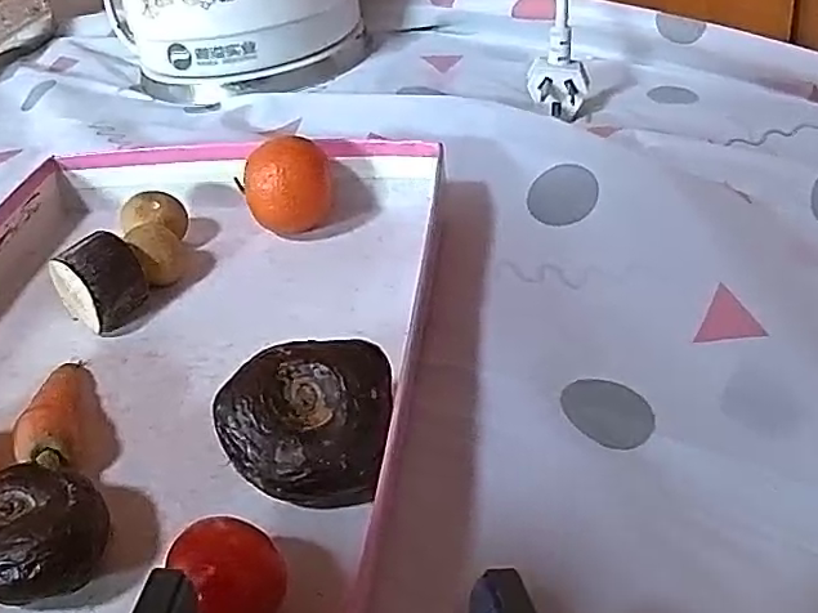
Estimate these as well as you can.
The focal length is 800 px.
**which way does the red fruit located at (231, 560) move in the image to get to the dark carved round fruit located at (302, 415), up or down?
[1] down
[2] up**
2

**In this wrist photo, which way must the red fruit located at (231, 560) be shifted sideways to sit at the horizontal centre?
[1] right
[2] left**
1

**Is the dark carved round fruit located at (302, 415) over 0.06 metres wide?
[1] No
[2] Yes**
1

